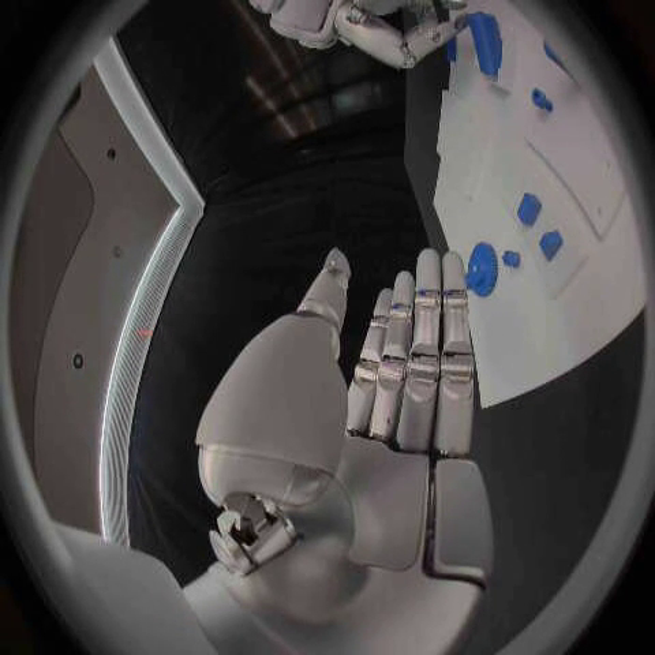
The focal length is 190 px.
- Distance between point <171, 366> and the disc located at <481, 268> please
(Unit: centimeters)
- 146.3 centimeters
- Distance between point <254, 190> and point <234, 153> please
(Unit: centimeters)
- 34.6 centimeters
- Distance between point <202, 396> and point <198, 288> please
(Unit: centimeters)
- 62.5 centimeters
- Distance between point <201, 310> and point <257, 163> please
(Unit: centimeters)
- 107.3 centimeters
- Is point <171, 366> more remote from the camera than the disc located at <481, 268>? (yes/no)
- Yes
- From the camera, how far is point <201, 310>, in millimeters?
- 1009 millimeters
